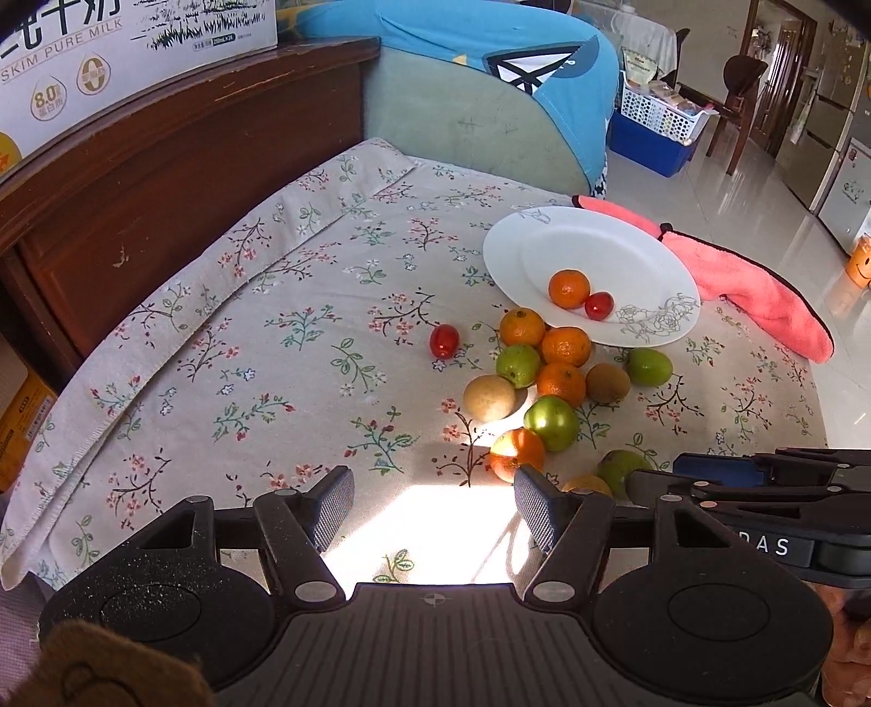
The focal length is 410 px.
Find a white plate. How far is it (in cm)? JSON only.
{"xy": [643, 256], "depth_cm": 36.4}
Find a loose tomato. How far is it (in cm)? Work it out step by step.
Pixel: (444, 340)
Edges: (444, 324), (444, 360)
Apparent span = 360 - 324 = 36 px
Actual span: about 2.5 cm
Depth = focal length * actual span / apparent span = 410 * 2.5 / 36 = 28.5 cm
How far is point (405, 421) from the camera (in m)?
0.244
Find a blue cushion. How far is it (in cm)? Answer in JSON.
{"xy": [492, 67], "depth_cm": 37.5}
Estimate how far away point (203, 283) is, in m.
0.273
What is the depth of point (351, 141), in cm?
46.2
